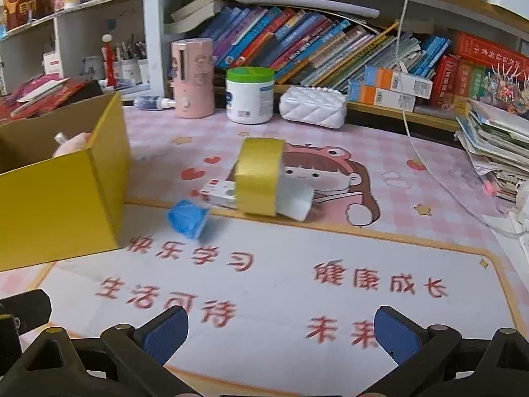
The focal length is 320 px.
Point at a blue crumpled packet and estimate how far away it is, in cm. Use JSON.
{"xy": [186, 218], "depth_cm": 32.1}
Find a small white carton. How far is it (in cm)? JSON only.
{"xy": [219, 191], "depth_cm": 36.6}
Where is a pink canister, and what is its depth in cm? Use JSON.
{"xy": [191, 78], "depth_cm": 54.6}
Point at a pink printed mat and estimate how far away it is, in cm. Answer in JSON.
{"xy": [333, 250], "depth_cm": 32.6}
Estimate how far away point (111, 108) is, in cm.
32.7
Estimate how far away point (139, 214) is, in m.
0.355
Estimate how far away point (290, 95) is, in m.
0.564
